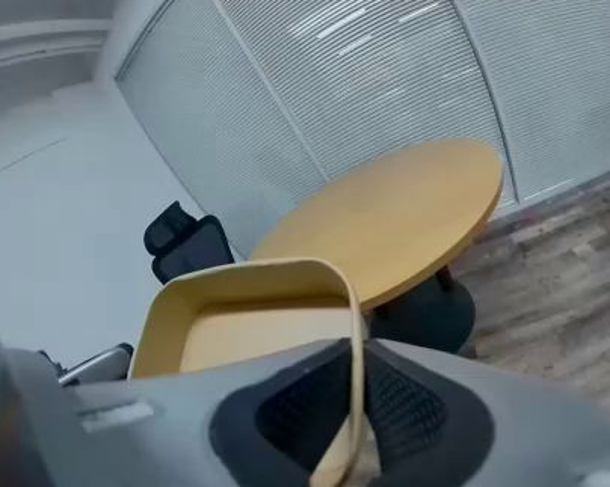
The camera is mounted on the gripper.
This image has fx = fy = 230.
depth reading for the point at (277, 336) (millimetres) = 154
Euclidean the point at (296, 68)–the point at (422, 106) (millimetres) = 797
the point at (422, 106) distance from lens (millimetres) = 1096
